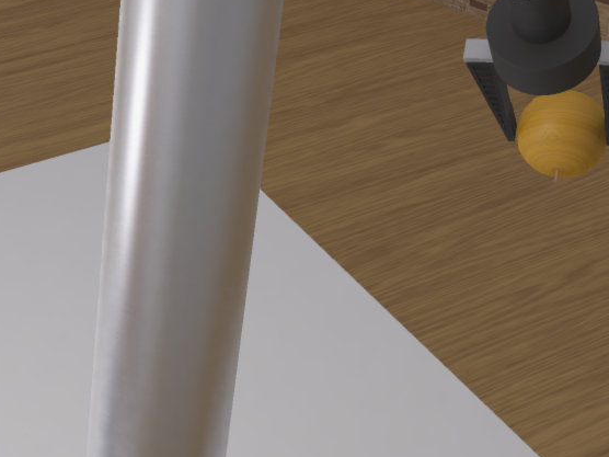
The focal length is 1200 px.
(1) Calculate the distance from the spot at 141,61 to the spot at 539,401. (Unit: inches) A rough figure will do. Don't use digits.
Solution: seventy-nine inches
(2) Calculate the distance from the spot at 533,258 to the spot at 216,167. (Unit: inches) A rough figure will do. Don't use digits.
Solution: ninety-three inches
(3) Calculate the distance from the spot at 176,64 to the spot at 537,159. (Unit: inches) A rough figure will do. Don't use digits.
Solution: twenty-one inches
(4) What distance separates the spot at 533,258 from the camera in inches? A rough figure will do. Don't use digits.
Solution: one hundred eleven inches
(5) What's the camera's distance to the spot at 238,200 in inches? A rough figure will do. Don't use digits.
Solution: twenty-two inches
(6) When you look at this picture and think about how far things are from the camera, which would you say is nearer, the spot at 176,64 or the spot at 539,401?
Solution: the spot at 176,64
